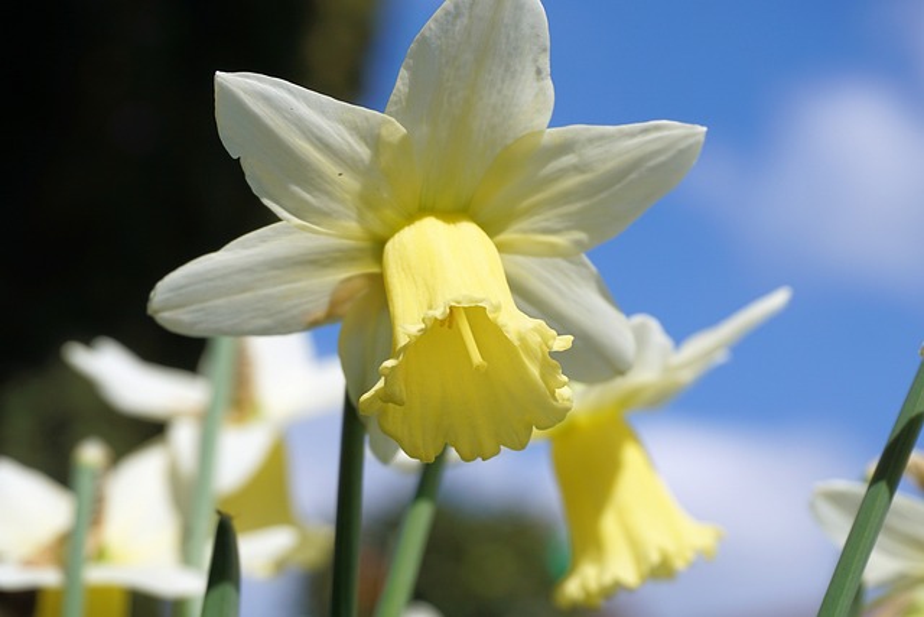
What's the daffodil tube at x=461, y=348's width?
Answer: 3.0 cm
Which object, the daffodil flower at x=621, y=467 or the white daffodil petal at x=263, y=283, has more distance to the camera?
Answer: the daffodil flower
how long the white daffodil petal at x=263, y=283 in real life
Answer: 3.2 cm
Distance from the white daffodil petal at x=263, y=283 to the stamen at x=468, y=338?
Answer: 2.9 cm
